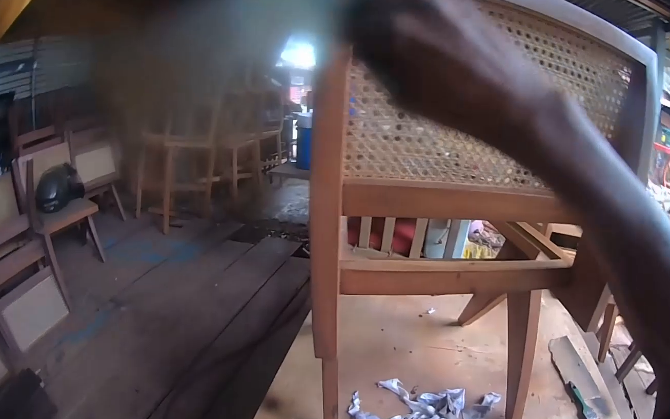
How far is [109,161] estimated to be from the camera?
7.374ft

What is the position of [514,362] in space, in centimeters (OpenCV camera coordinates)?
(41.3, 35.8, 58.4)

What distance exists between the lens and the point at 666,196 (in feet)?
8.132

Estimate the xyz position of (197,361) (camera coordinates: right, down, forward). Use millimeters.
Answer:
(-591, 611, 1105)

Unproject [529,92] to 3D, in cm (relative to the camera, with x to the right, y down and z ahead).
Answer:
(10.1, -6.5, 13.7)

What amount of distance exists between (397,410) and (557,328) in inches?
27.79

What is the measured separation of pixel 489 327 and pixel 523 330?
1.295ft

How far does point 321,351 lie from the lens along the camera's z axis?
1.209ft

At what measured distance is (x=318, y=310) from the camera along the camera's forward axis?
34.7 centimetres

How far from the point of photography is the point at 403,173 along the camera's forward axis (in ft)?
1.242

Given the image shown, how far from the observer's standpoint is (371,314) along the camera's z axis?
102.2 centimetres

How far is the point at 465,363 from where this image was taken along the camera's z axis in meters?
0.784

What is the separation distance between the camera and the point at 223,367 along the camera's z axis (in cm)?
110.4

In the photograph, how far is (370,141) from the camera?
1.184 feet
